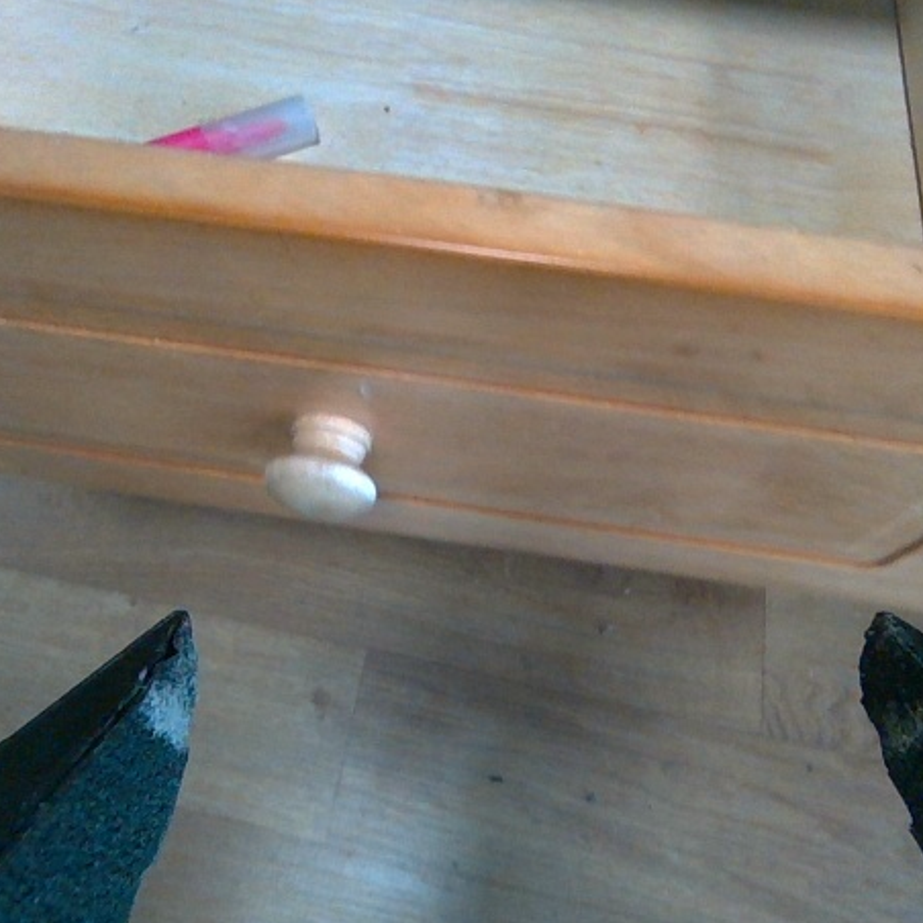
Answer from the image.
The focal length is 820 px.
### Is the gripper located left or right of the pink marker at (231, 133) in the camera view?
Right.

### Keeping the drawer at (405, 258) where it is, which way must the pink marker at (231, 133) be moved to reach it, right or left?
Right.

### In the camera's frame, what displacement brings the pink marker at (231, 133) to where the knob at (321, 468) is? Give left/right, up/down and forward/back. (in mm)
Right 42 millimeters, down 104 millimeters, back 86 millimeters.

### Is the pink marker at (231, 133) at a smaller or larger distance from the camera than the drawer at (405, 258)? Say closer or farther.
Farther.

### In the image, should the knob at (321, 468) move up or down to reach the drawer at (405, 258)?
Up.

